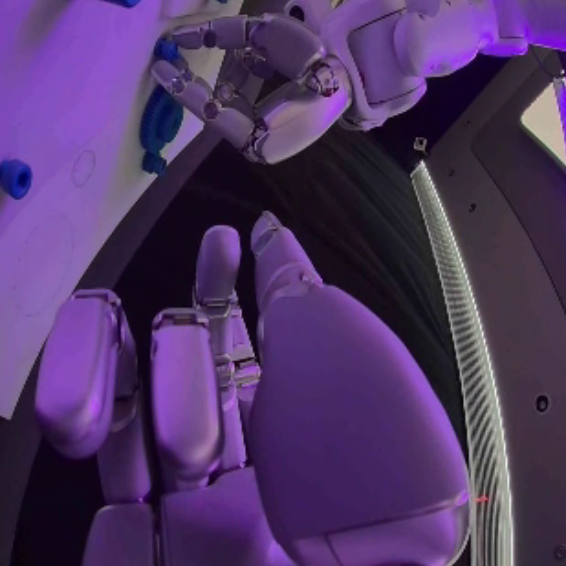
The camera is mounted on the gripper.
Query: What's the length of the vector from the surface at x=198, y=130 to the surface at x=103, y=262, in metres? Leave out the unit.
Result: 0.24
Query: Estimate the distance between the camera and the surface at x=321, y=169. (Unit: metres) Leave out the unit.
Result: 1.33
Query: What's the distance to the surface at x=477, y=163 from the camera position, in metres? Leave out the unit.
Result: 1.93
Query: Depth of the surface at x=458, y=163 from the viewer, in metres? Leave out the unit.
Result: 2.15
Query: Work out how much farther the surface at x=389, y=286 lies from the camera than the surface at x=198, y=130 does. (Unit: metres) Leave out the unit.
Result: 0.88
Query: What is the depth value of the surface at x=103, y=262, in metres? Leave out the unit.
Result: 0.24
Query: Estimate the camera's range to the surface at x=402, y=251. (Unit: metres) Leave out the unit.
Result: 1.57
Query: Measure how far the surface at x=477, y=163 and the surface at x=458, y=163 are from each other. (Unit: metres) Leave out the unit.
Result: 0.24
